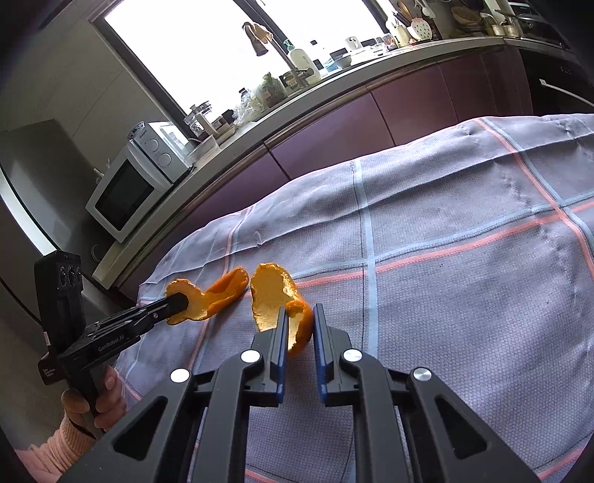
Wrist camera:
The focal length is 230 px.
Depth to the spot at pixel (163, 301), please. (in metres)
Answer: around 0.190 metres
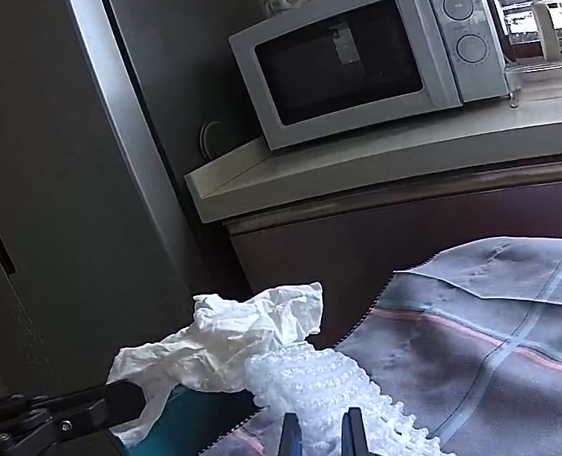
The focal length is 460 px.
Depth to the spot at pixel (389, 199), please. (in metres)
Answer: around 0.598 metres
